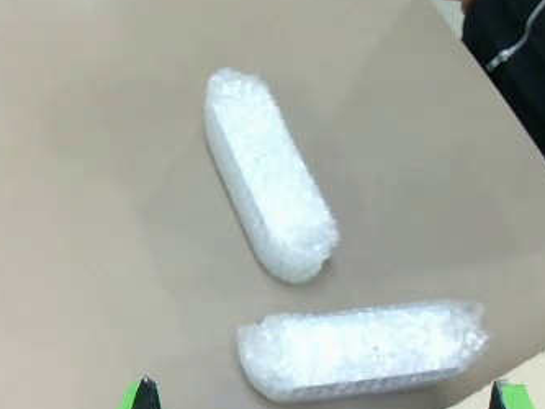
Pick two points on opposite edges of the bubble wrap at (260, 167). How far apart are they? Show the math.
Actual size ≈ 18.1 cm
Endpoints: (214, 73), (314, 276)
Size in pixels = √((314 − 214)² + (276 − 73)²) = 226 px
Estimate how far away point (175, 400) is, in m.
0.441
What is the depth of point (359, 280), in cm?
49.7
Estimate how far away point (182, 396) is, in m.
0.443
